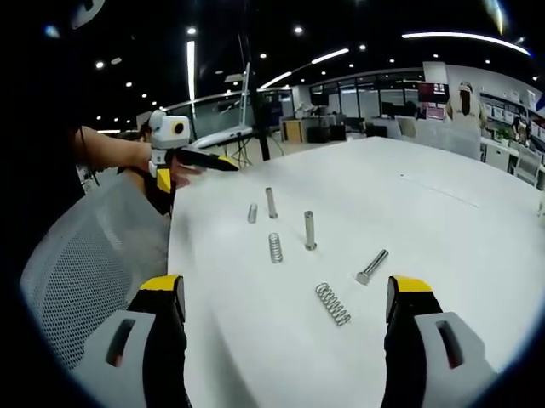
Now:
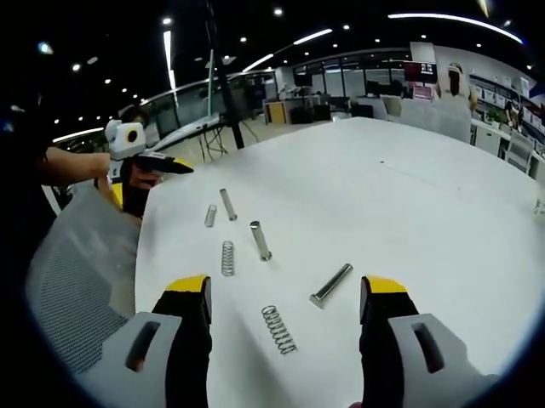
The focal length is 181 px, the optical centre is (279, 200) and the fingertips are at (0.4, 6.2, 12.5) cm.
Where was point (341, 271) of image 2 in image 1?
[380, 255]
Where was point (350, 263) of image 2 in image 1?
[386, 250]
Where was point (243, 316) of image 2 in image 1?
[294, 296]
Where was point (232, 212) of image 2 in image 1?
[273, 210]
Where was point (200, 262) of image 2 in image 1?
[245, 252]
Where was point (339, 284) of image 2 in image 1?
[378, 265]
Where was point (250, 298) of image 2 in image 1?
[300, 280]
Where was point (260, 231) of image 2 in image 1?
[311, 221]
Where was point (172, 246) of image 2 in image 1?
[215, 239]
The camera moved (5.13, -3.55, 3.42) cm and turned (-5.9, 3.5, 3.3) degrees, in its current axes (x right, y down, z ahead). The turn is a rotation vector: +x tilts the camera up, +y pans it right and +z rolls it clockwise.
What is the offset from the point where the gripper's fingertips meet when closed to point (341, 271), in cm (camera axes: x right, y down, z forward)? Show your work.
In image 1: (380, 255)
Lens distortion: significant, but it mostly cancels in the depth
Without the rotation = (380, 255) rotated by (5.9, -3.5, -3.3) degrees = (366, 229)
Shift in y = 229 − 271 = -42 px
Pixels from centre = 229 − 200 = 29 px
Depth = (focal length × move down − pixels from centre × move ahead) ÷ shift = (181 × (-3.55) − 29 × 3.42) ÷ (-42) = (-642.55 − 99.18) ÷ (-42) = -741.73 ÷ (-42) = 17.7 cm
Right of the camera ≈ 6.7 cm
Down from the camera ≈ 7.8 cm
Offset = (right, down, depth) − fingertips = (6.7, 7.8, 17.7) − (0.4, 6.2, 12.5) = (6.3, 1.6, 5.2) cm
Would closing now pinch that exact spot? no
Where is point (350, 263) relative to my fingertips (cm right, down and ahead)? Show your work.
In image 1: (386, 250)
Lens distortion: significant, but it mostly cancels in the depth
Without the rotation = (386, 250) rotated by (5.9, -3.5, -3.3) degrees = (372, 224)
Shift in y = 224 − 263 = -39 px
Pixels from centre = 224 − 200 = 24 px
Depth = (focal length × move down − pixels from centre × move ahead) ÷ shift = (181 × (-3.55) − 24 × 3.42) ÷ (-39) = (-642.55 − 82.08) ÷ (-39) = -724.63 ÷ (-39) = 18.6 cm
Right of the camera ≈ 8.1 cm
Down from the camera ≈ 7.3 cm
Offset = (right, down, depth) − fingertips = (8.1, 7.3, 18.6) − (0.4, 6.2, 12.5) = (7.7, 1.1, 6.1) cm
Would closing now pinch that exact spot? no
